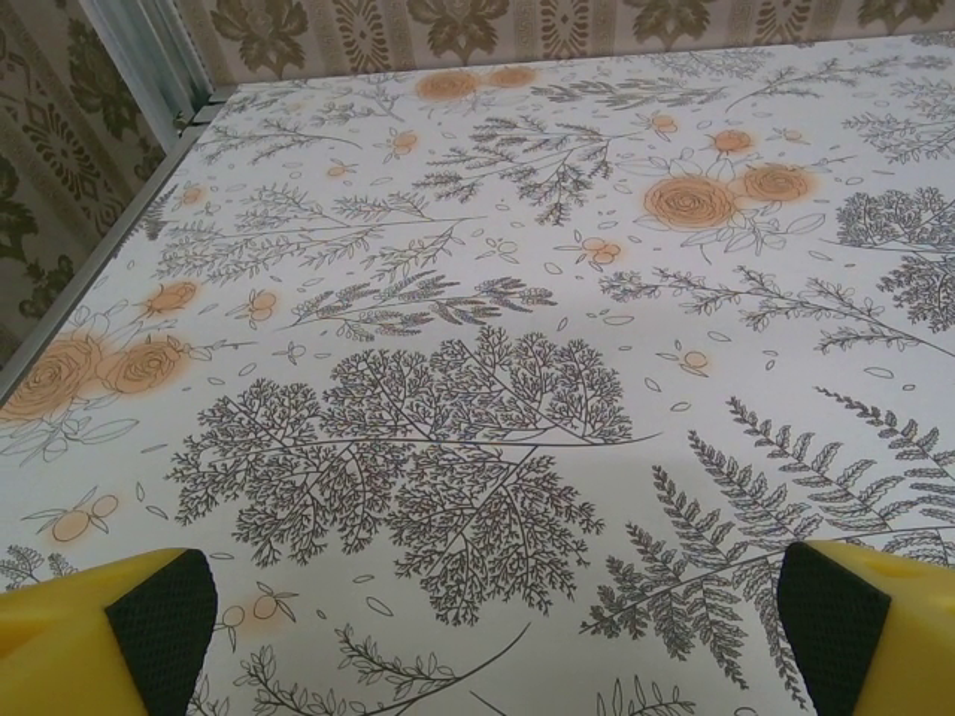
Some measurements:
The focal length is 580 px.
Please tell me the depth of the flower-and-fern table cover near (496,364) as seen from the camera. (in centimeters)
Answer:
21.4
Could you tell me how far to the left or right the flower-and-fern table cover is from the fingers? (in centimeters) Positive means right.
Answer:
+0.3
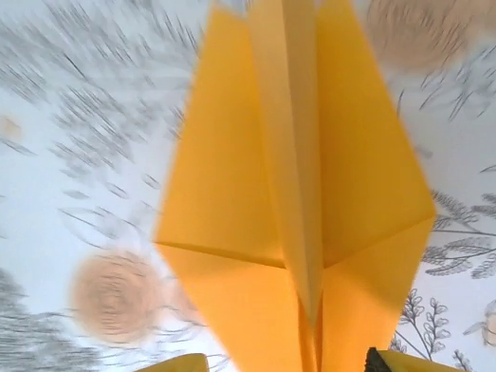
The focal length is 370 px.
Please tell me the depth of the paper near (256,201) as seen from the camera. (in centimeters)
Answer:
12.8
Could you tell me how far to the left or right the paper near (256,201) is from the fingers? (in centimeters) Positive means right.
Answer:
-1.1
